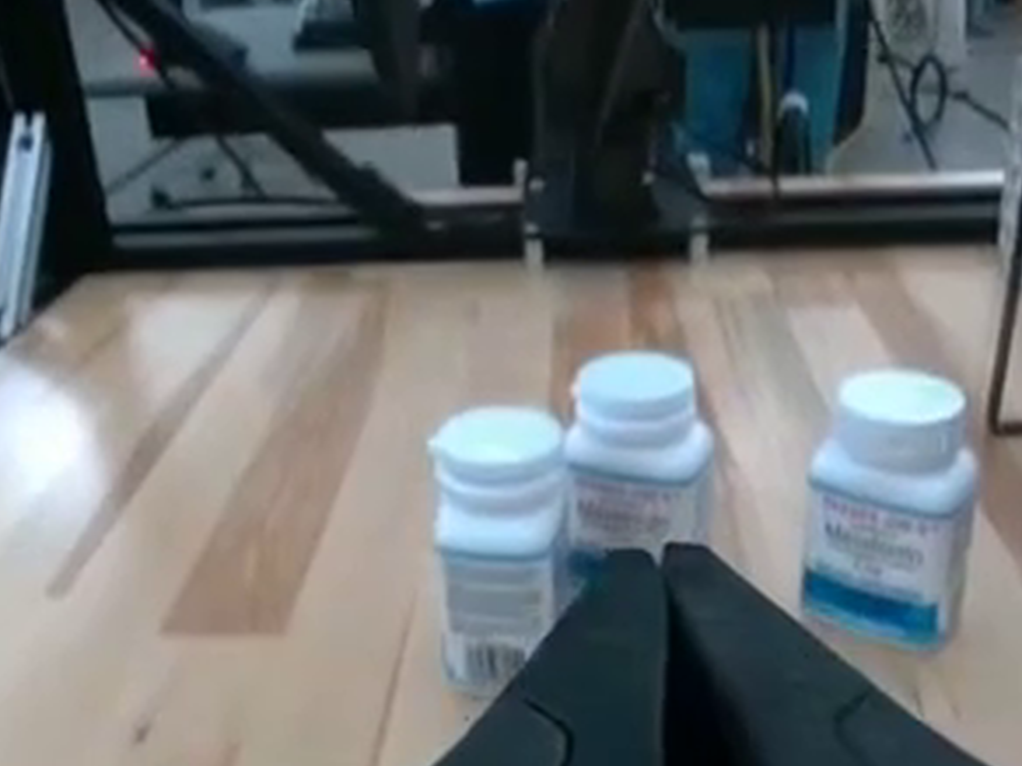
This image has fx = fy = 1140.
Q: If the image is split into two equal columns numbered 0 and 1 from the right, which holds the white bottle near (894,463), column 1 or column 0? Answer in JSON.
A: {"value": "column 0"}
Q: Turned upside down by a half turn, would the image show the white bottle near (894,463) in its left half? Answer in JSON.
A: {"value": "yes"}
